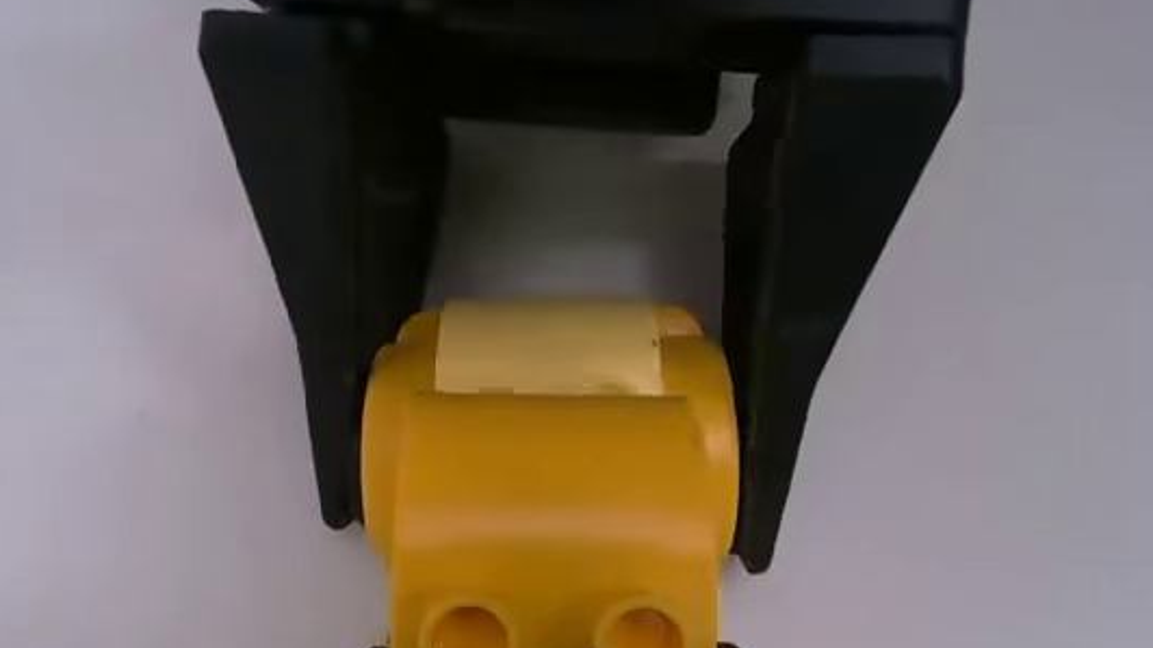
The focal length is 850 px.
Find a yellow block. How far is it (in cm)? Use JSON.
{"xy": [553, 527], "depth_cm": 8.5}
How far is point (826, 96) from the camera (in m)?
0.103
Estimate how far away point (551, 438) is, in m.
0.091
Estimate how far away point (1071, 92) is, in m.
0.182
